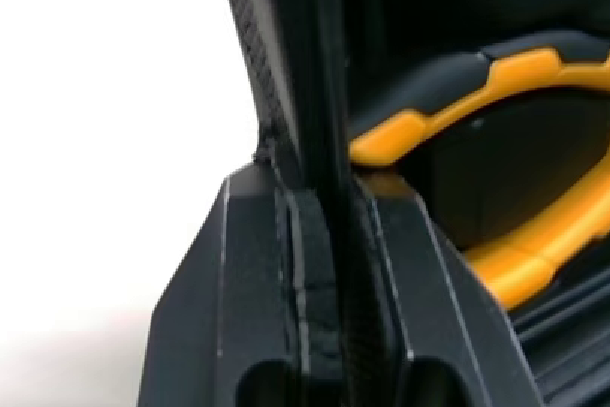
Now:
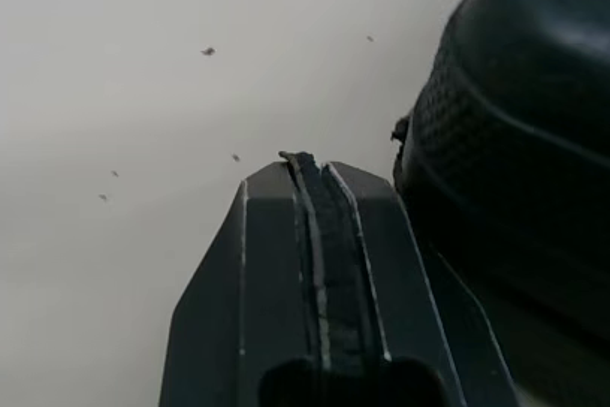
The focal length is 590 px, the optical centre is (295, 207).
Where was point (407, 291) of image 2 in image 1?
on the gripper
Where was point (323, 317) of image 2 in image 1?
on the gripper
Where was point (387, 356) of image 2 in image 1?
on the gripper
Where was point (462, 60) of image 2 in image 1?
moved
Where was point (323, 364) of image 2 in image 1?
on the gripper
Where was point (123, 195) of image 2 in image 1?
out of view
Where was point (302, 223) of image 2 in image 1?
on the gripper
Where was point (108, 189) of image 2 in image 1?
out of view
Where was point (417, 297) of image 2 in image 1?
on the gripper
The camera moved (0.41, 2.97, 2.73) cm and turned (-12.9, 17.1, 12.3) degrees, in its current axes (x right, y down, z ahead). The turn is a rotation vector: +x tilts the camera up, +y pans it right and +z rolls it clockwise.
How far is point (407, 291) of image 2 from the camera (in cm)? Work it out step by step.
Match in image 1: it moves with the camera, so can't triangulate
Depth by eye ≈ 6.2 cm
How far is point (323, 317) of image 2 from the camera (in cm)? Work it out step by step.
Match in image 1: it moves with the camera, so can't triangulate
Depth by eye ≈ 6.0 cm
